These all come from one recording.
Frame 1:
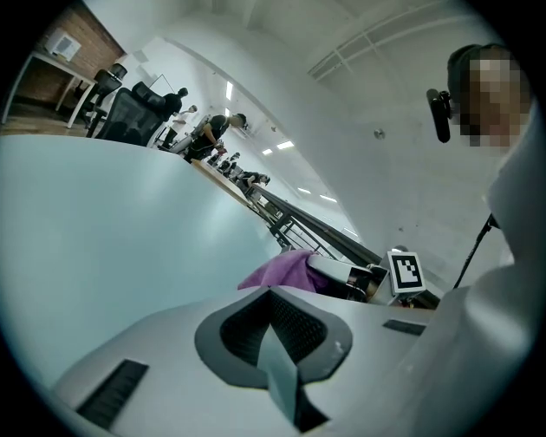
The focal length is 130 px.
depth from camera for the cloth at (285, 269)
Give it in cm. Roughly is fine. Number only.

20

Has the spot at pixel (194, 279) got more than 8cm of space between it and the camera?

yes

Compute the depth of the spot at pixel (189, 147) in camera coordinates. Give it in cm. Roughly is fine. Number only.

155

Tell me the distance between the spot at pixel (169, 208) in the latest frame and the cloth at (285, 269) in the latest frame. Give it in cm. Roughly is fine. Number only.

27

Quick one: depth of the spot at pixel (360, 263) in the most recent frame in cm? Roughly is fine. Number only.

46

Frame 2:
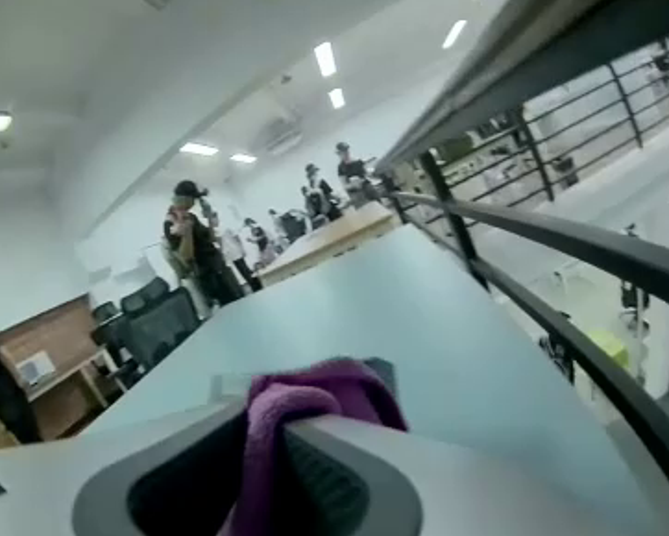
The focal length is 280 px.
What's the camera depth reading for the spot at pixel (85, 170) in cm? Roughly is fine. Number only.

238

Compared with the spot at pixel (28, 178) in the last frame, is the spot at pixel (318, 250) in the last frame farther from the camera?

no

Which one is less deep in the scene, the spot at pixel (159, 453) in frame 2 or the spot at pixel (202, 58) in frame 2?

spot at pixel (159, 453) in frame 2

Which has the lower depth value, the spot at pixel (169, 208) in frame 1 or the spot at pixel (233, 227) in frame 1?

spot at pixel (169, 208) in frame 1

